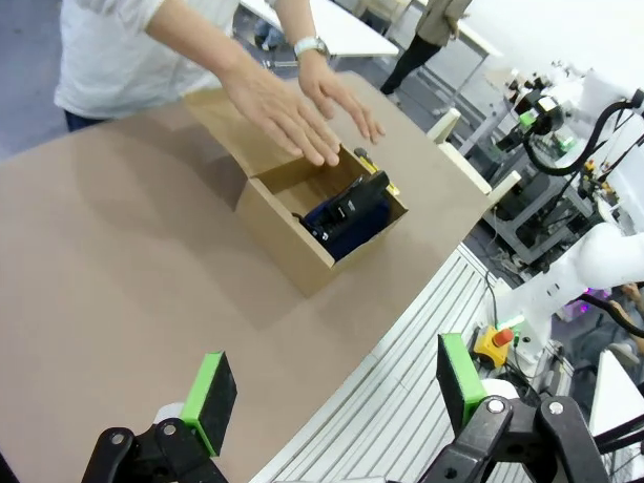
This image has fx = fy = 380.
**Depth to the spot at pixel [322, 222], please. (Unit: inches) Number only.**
22.1

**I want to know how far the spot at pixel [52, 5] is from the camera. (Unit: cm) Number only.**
212.0

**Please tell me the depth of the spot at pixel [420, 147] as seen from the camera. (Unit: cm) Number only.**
103.3

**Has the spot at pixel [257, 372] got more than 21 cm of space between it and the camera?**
yes

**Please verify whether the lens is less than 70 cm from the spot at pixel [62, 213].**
yes

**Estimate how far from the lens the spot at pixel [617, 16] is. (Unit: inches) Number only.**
96.4

